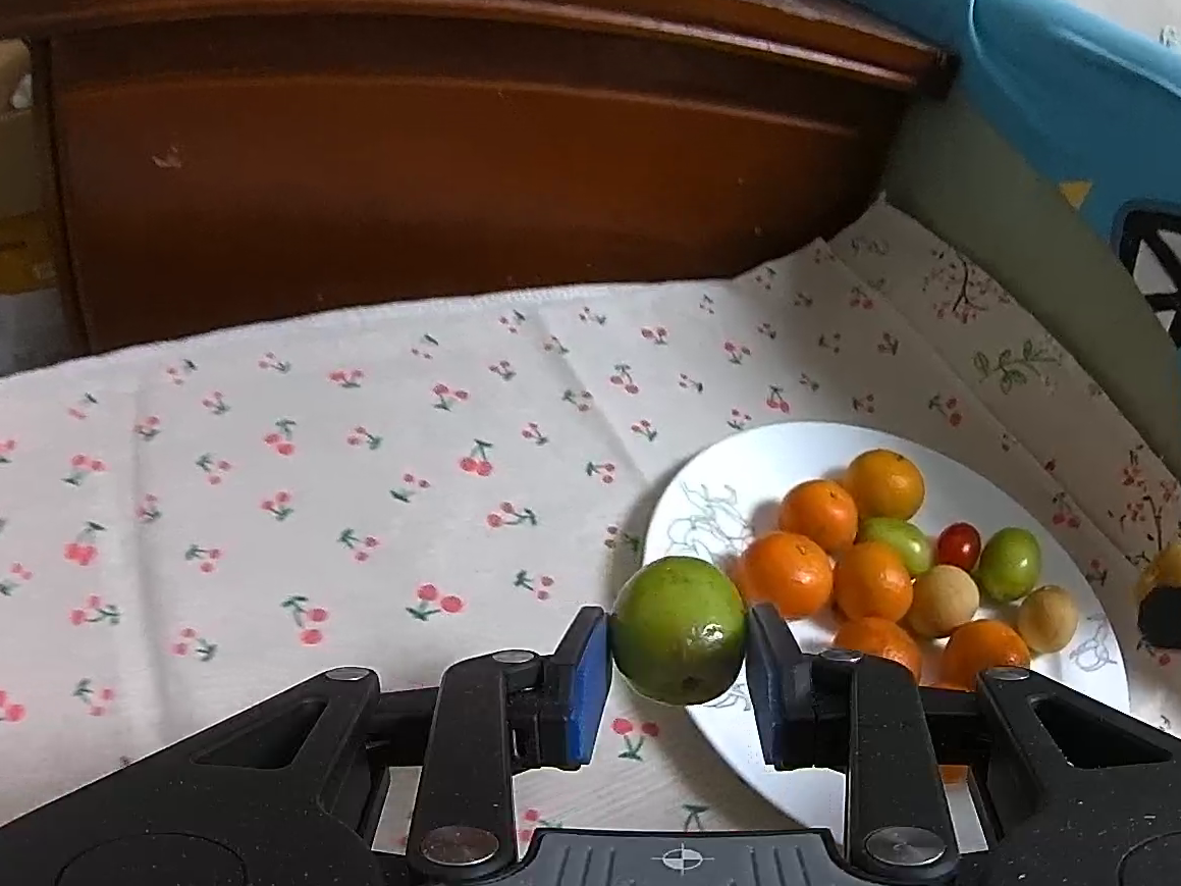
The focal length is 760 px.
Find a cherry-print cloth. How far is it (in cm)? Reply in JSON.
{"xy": [113, 553], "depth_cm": 20.3}
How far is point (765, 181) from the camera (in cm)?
40.8
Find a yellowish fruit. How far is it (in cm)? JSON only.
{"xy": [946, 603], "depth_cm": 26.3}
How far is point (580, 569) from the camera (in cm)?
26.4
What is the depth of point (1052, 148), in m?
0.325
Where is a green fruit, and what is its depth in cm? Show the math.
Pixel: (680, 612)
Edges: (677, 557), (677, 704)
Apparent size = 704 − 557 = 147 px
Physical size ≈ 2.9 cm
Depth = focal length × physical size ÷ apparent size = 760 × 2.9 ÷ 147 = 15.0 cm
